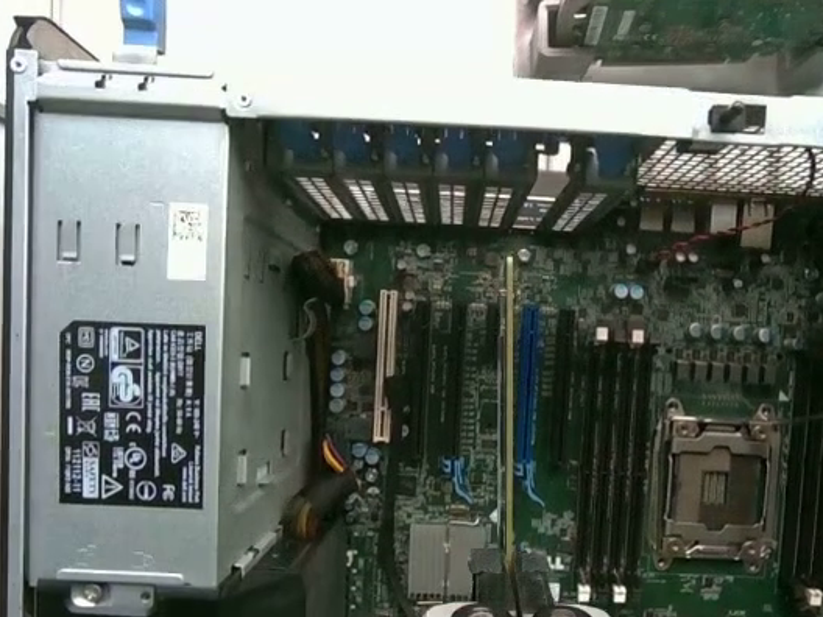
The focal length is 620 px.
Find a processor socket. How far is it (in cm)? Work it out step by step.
Location: (719, 463)
Opposite edges: (713, 558), (719, 419)
Size in pixels = √((719 − 713)² + (558 − 419)²) = 139 px
Actual size ≈ 8.3 cm
Distance from the camera = focal length × actual size / size in pixels = 620 × 8.3 / 139 = 37.0 cm
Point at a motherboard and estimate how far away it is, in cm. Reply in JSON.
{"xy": [628, 401], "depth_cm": 36.1}
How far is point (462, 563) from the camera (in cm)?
35.8
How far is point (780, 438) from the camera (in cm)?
36.5
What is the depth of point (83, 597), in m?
0.22
